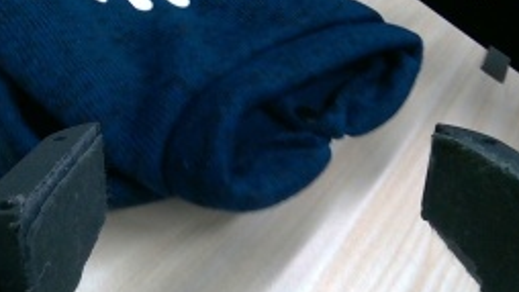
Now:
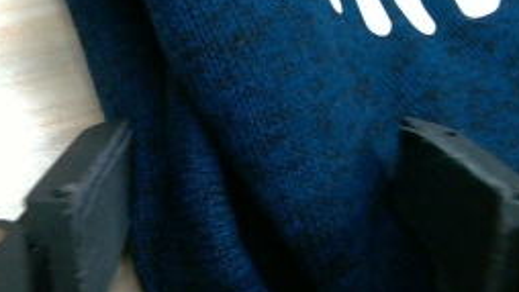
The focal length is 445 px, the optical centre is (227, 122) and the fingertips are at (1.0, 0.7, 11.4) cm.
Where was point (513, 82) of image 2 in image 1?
[239, 23]
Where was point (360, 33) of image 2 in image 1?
[127, 11]
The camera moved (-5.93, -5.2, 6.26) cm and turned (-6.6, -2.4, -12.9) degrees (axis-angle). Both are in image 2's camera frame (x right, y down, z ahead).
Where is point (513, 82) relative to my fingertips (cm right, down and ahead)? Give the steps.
Match in image 1: (239, 23)
Lens distortion: small
Without the rotation = (239, 23) rotated by (6.6, 2.4, 12.9) degrees = (287, -25)
Shift in x = 287 − 513 = -226 px
Pixels from centre = 287 − 227 = 60 px
Depth = (focal length × move right − pixels from centre × move ahead) / shift = (445 × (-5.93) − 60 × 6.26) / (-226) = (-2638.85 − 375.6) / (-226) = -3014.45 / (-226) = 13.3 cm
Right of the camera = (x − centre x) × depth / focal length = (513 − 227) × 13.3 / 445 = 8.5 cm
Down from the camera = (y − centre y) × depth / focal length = (82 − 122) × 13.3 / 445 = -1.2 cm
Offset = (right, down, depth) − fingertips = (8.5, -1.2, 13.3) − (1.0, 0.7, 11.4) = (7.5, -1.9, 1.9) cm
If I closed now, would that point be between the fingertips? no
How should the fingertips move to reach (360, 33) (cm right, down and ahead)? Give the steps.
Match in image 1: (127, 11)
Lens distortion: small
Without the rotation = (127, 11) rotated by (6.6, 2.4, 12.9) degrees = (177, -62)
Shift in x = 177 − 360 = -183 px
Pixels from centre = 177 − 227 = -50 px
Depth = (focal length × move right − pixels from centre × move ahead) / shift = (445 × (-5.93) − (-50) × 6.26) / (-183) = (-2638.85 − (-313)) / (-183) = -2325.85 / (-183) = 12.7 cm
Right of the camera = (x − centre x) × depth / focal length = (360 − 227) × 12.7 / 445 = 3.8 cm
Down from the camera = (y − centre y) × depth / focal length = (33 − 122) × 12.7 / 445 = -2.5 cm
Offset = (right, down, depth) − fingertips = (3.8, -2.5, 12.7) − (1.0, 0.7, 11.4) = (2.8, -3.2, 1.3) cm
If I closed now, would that point be between the fingertips? no
